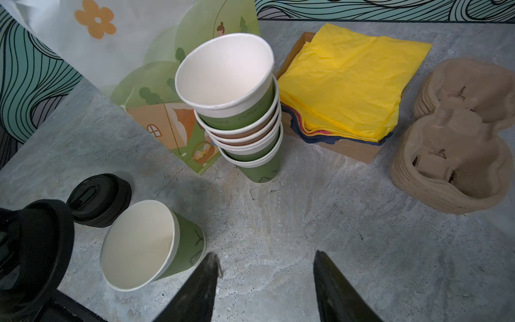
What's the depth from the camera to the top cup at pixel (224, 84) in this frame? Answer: Looking through the camera, the top cup at pixel (224, 84) is about 197 millimeters away.
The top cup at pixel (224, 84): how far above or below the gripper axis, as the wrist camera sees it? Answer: In the end effector's frame, the top cup at pixel (224, 84)'s up/down displacement from the approach line is 68 millimeters up.
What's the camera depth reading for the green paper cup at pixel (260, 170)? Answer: The estimated depth of the green paper cup at pixel (260, 170) from the camera is 252 millimeters.
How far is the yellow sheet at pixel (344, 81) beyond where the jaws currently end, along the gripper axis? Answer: The fingertips would come level with the yellow sheet after a forward move of 300 millimeters.
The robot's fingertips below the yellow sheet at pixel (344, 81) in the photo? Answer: Yes.
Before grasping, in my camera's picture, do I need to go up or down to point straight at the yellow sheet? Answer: Seen from the hand camera, aiming at the yellow sheet calls for a shift up.
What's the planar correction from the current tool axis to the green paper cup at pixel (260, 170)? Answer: Aligning the claw with the green paper cup at pixel (260, 170) in the gripper's own frame takes 4 millimeters left and 38 millimeters down.
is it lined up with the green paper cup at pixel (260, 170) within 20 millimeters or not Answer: no
